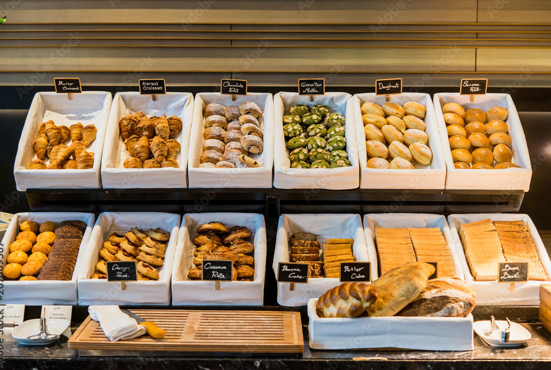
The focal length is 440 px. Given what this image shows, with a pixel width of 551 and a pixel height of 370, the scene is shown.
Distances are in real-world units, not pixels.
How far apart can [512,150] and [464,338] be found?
1.48m

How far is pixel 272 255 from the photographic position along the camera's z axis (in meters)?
3.37

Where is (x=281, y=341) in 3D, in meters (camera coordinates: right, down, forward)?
(0.03, 0.87, 2.46)

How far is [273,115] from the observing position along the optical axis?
3.30 m

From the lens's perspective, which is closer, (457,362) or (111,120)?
(457,362)

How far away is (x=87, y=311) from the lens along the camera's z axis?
2.78m

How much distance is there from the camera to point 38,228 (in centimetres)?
322

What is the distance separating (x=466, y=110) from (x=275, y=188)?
5.50ft

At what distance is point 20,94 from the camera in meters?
3.65

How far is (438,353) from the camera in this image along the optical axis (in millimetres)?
2465

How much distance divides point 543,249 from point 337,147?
5.09 ft

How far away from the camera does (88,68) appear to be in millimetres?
3955

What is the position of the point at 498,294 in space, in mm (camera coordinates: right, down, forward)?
(1409, 688, 2796)

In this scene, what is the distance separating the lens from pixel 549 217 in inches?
153

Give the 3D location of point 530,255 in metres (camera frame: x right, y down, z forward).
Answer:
(1.69, 0.47, 2.95)

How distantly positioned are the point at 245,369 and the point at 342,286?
2.29 feet

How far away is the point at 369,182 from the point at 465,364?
4.00ft

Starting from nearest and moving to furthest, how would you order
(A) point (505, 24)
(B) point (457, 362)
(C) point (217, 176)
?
1. (B) point (457, 362)
2. (C) point (217, 176)
3. (A) point (505, 24)

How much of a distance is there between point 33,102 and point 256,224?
1927mm

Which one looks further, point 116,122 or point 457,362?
point 116,122

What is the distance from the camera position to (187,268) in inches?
117

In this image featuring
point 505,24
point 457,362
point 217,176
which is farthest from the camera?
point 505,24

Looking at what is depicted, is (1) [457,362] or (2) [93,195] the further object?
(2) [93,195]
